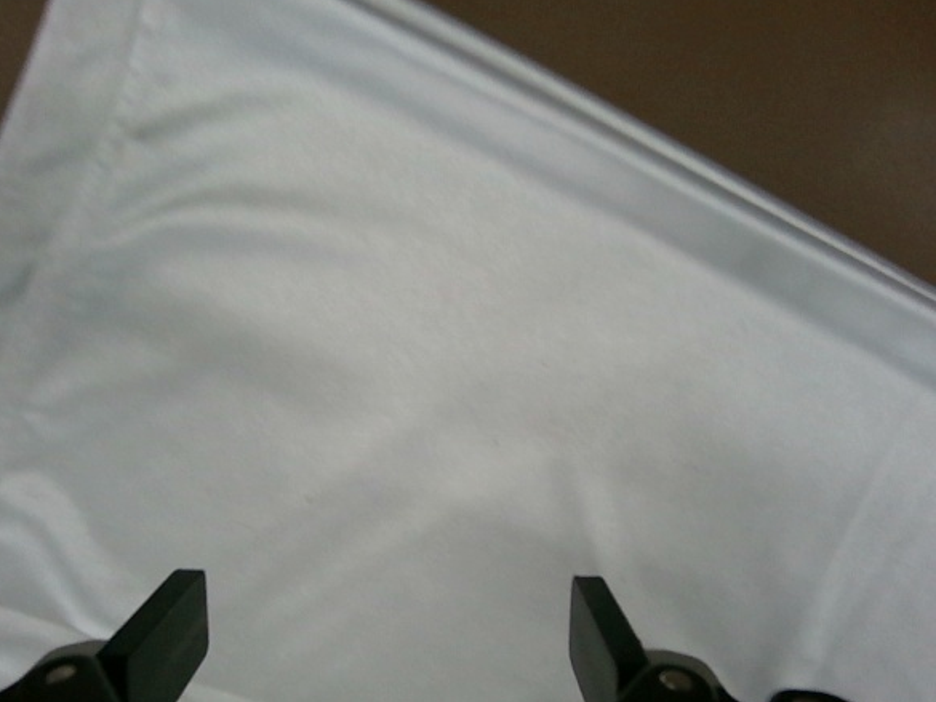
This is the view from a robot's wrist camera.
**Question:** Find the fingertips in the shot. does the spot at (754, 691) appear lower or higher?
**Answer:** In the shot, the spot at (754, 691) appears lower than the fingertips.

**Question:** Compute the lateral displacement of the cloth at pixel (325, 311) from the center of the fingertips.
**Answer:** Just about 0.042 meters to the left.

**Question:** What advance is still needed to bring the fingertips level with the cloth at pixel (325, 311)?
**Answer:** Approx. 0.154 meters.

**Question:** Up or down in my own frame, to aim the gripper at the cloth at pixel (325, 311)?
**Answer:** It's up in the gripper's frame.

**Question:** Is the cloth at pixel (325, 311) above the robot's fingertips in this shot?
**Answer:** Yes.

